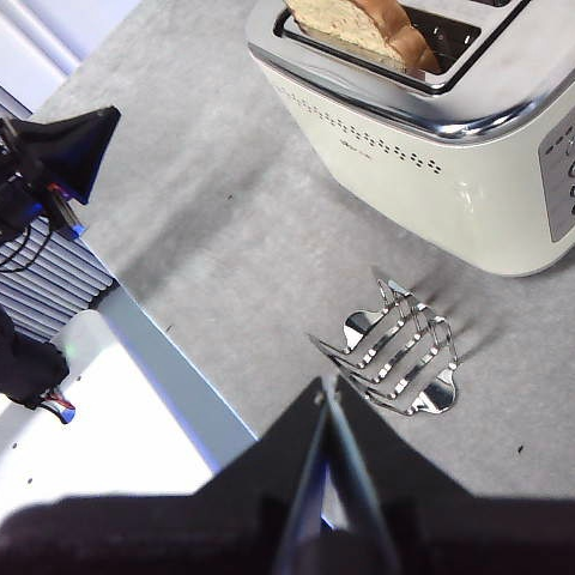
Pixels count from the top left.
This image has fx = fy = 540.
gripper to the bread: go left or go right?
Right.
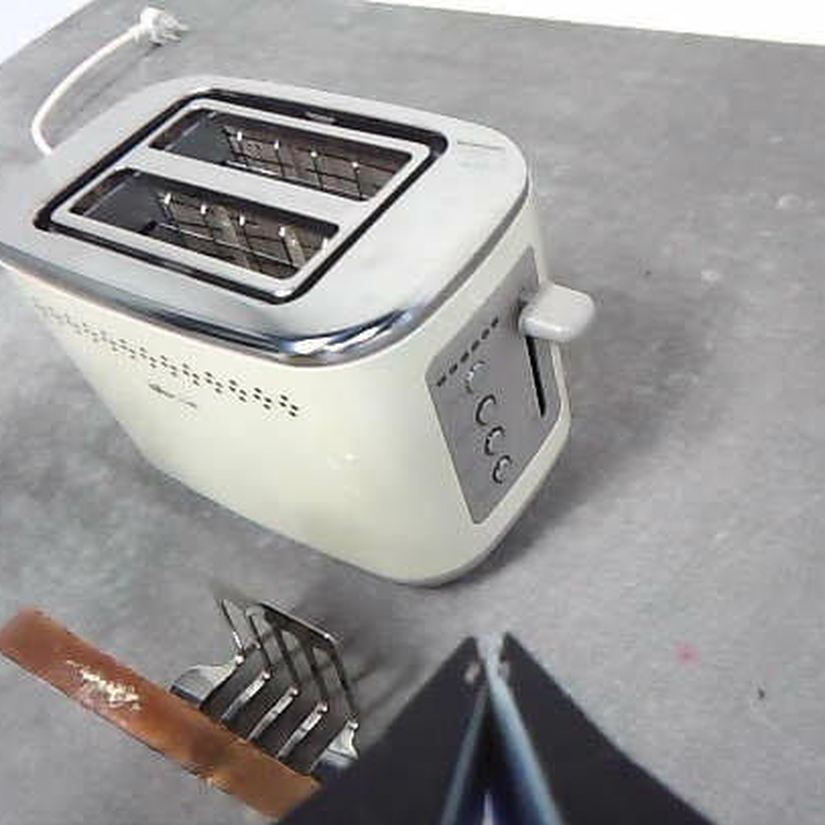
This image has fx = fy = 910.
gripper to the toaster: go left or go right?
Left.
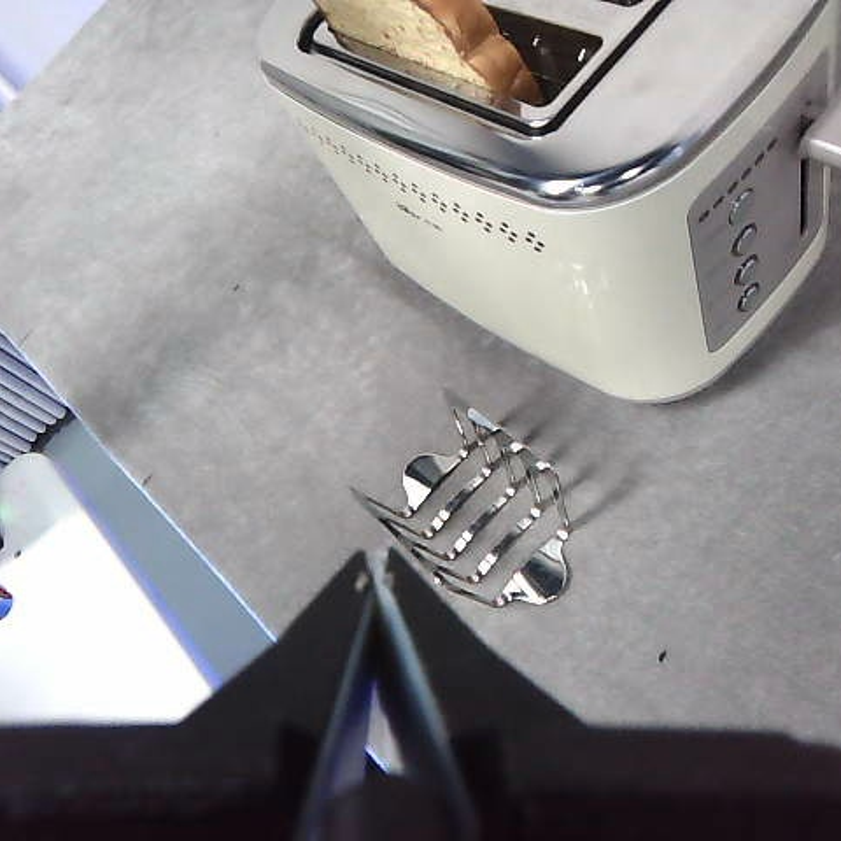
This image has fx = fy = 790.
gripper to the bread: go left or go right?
Right.
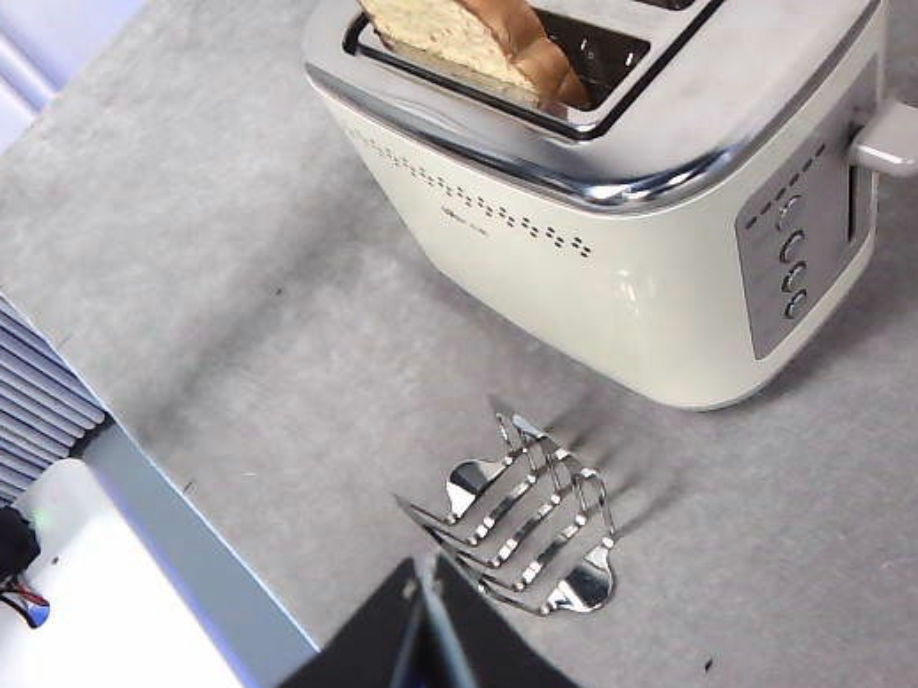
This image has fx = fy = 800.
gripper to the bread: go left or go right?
Right.
